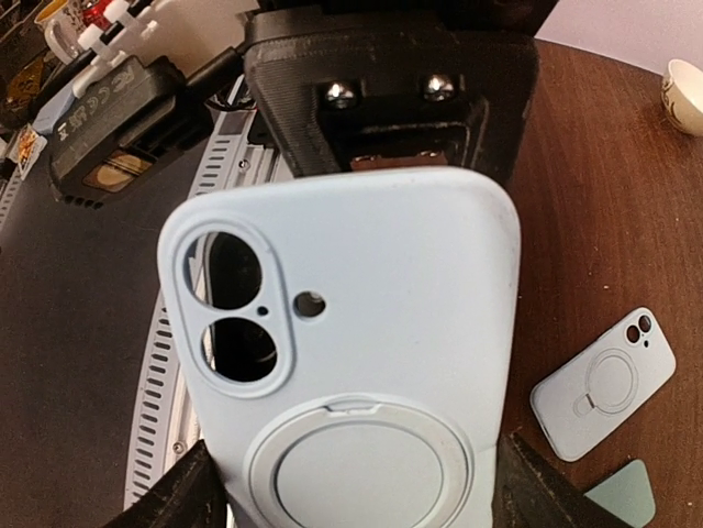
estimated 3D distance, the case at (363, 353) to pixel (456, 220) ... 3.2 cm
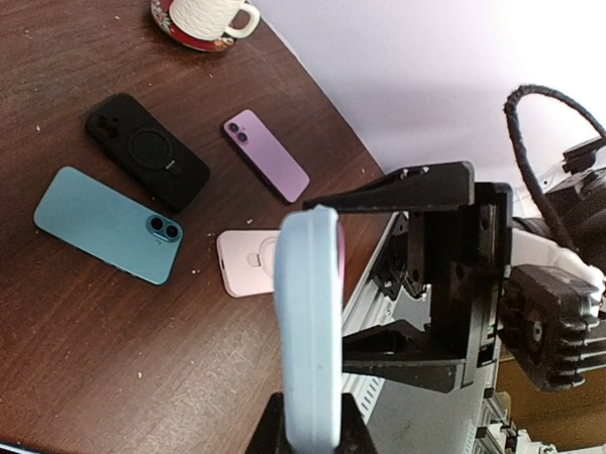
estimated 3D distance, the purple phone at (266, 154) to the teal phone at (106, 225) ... 24.7 cm
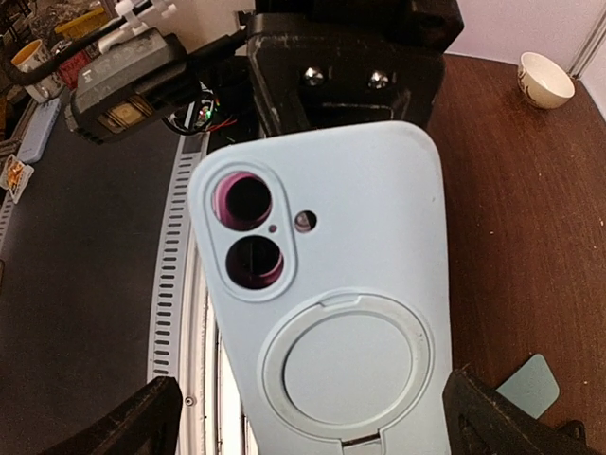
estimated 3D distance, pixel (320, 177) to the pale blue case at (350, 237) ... 1.8 cm
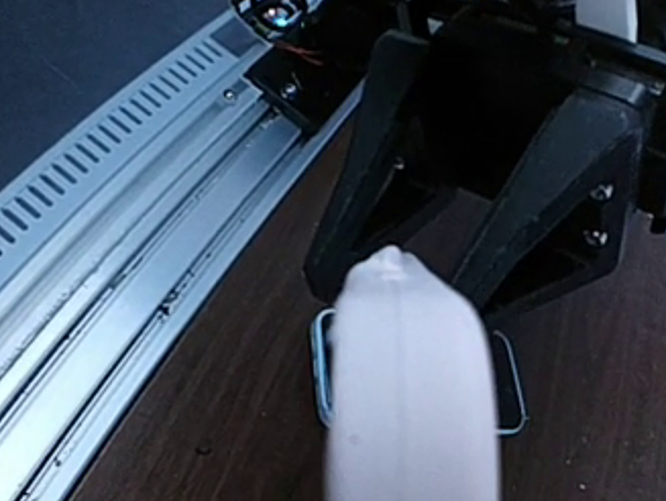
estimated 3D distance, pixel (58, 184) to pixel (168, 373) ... 12.6 cm
